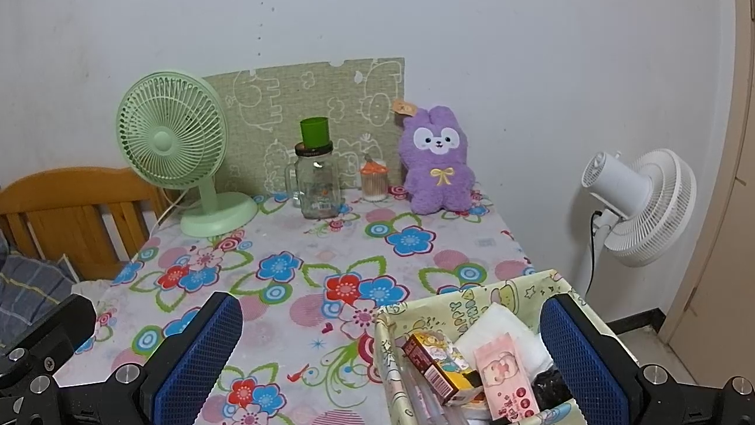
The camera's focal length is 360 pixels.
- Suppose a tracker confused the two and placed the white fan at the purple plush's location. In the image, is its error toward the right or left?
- Left.
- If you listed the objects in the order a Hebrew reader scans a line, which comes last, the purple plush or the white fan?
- The purple plush.
